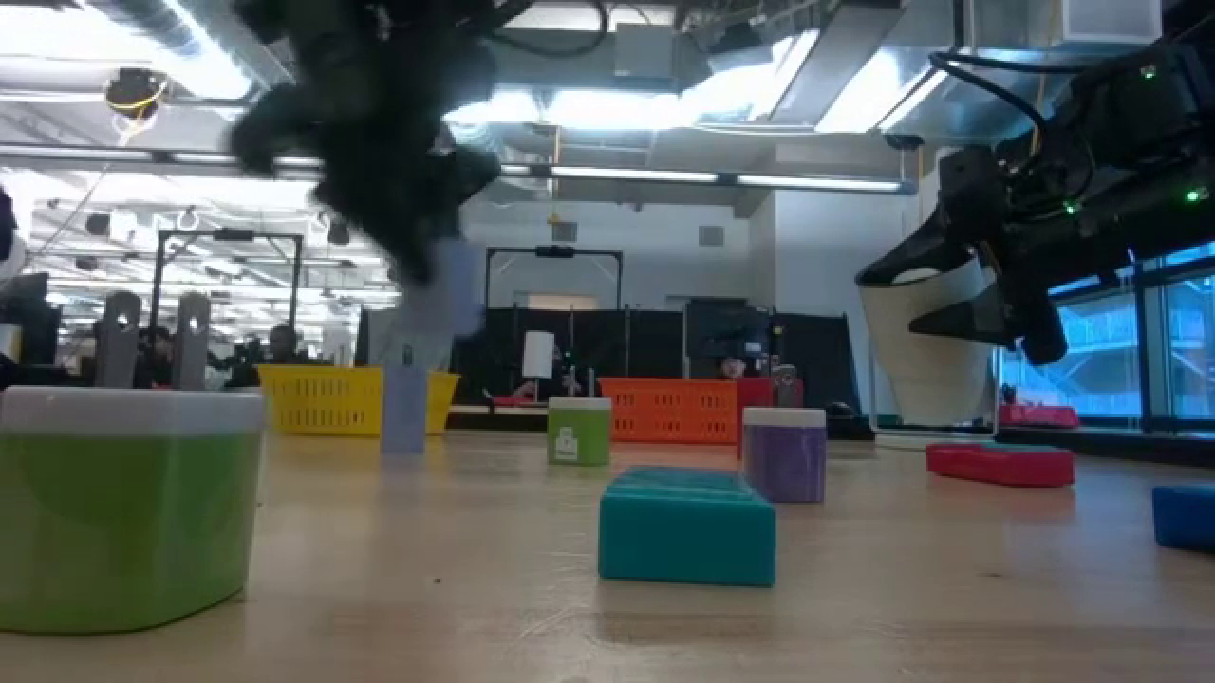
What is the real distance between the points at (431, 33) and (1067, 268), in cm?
43.8
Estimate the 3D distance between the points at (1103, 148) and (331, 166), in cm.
49.0
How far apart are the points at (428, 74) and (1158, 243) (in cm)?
46.2
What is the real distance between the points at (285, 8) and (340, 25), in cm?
3.7
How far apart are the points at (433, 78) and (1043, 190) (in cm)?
43.6
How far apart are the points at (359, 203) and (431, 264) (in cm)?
5.4
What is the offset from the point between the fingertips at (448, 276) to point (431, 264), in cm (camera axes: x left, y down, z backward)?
0.5, -0.5, 1.7
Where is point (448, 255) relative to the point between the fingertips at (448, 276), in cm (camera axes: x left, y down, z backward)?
0.4, -1.5, -1.4
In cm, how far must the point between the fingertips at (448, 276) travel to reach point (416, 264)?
2.2
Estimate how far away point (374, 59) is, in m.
0.35
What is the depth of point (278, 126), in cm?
29.2
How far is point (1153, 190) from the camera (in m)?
0.39
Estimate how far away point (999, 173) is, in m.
0.47
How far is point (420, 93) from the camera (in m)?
0.36
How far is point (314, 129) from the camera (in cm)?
32.3
